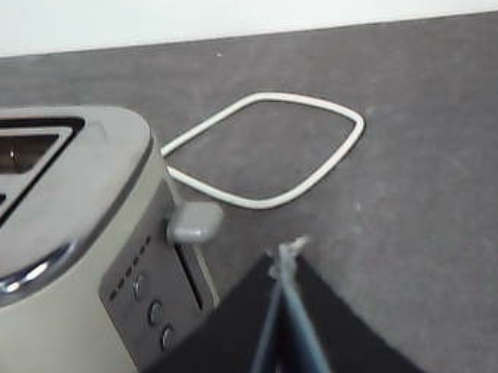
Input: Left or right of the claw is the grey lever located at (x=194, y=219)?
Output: left
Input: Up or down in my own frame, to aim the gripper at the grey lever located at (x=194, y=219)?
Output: down
